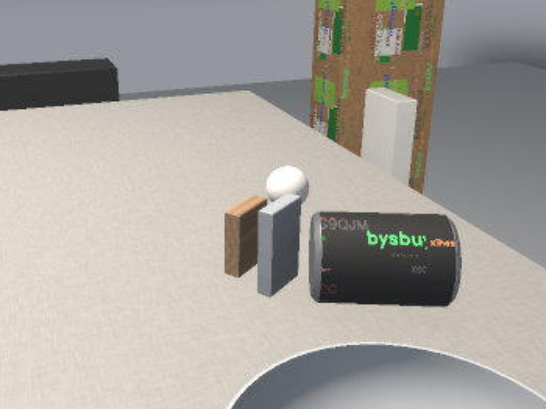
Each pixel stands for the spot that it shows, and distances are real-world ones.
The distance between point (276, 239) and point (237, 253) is 4.9 cm.
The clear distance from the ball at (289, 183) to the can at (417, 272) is 12.4 cm.
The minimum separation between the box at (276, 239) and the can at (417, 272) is 0.8 cm.
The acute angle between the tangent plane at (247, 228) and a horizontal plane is 90°.
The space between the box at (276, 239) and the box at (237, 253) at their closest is 2.6 cm.
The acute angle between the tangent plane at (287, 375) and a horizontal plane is 85°.
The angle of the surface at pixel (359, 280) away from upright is 0°.
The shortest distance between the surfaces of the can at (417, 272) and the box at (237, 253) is 4.8 cm.
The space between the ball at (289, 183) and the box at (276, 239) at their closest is 12.0 cm.
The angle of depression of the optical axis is 23°.
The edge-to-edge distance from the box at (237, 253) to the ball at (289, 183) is 9.2 cm.
